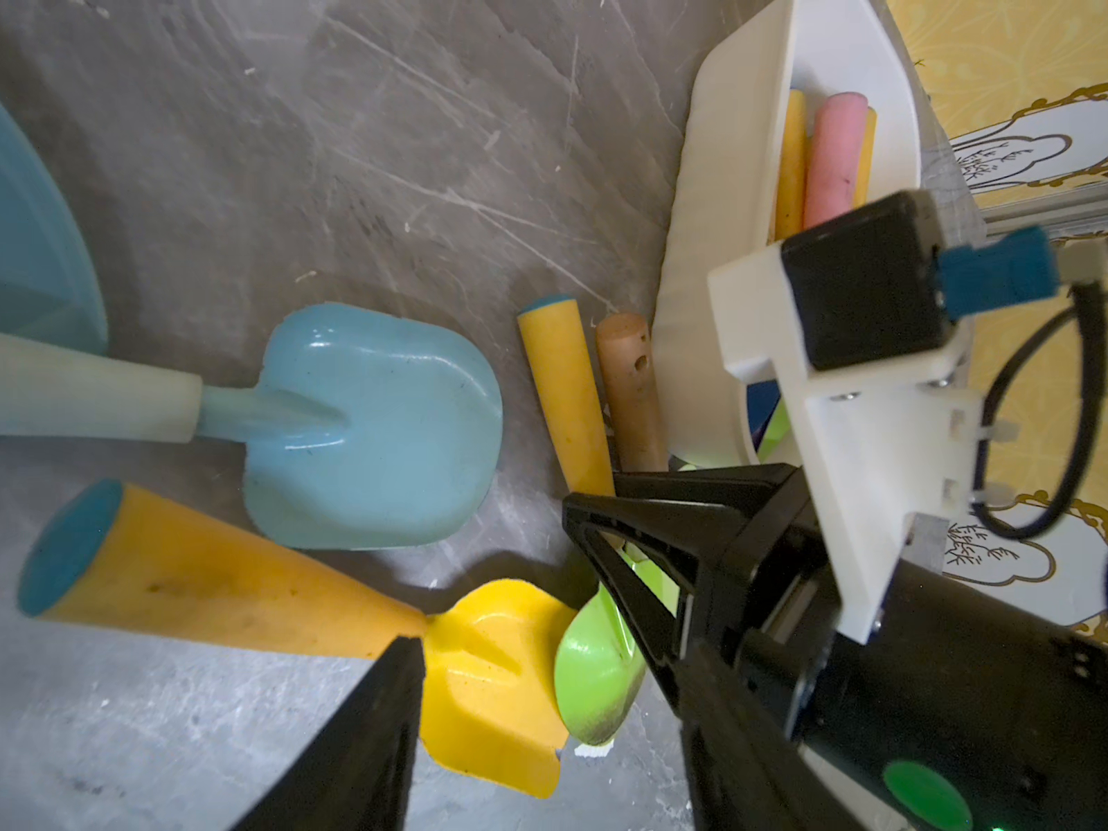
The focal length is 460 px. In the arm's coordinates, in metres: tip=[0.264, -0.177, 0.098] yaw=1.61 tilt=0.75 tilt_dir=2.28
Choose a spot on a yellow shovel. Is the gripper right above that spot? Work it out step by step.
Yellow shovel: pixel (133, 564)
Spot straight below the gripper: (398, 547)
Offset right in the image ~ -0.067 m
Offset up in the image ~ 0.019 m (measured parallel to the ground, though from here the point appears below the landing spot)
Image right, in the arm's axes = (cos(yaw), sin(yaw)) = (cos(1.61), sin(1.61)) = (-0.039, 0.999)
Image up, in the arm's axes = (-sin(yaw), cos(yaw)) = (-0.999, -0.039)
Move = offset right * image right + offset up * image up = -0.067 * (-0.039, 0.999) + 0.019 * (-0.999, -0.039) = (-0.016, -0.068) m
Goal = tip + move = (0.264, -0.177) + (-0.016, -0.068) = (0.248, -0.245) m
Length of the move = sqrt((-0.016)**2 + (-0.068)**2) = 0.070 m
Lined up (within 0.02 m)? 0.070 >= 0.02, so no
